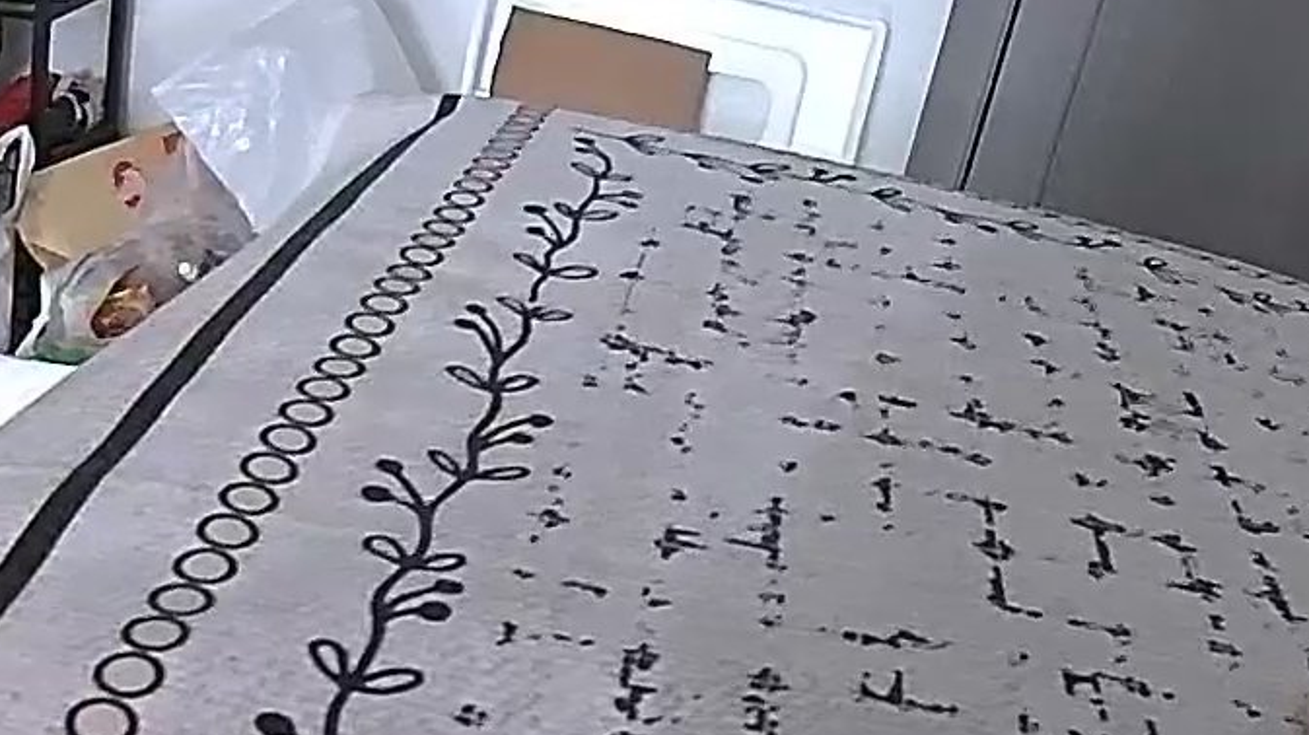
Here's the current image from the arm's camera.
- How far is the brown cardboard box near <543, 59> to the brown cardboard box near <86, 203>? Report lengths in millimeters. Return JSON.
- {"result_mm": 542}
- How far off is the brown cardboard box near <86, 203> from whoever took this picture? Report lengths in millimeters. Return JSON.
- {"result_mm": 1403}
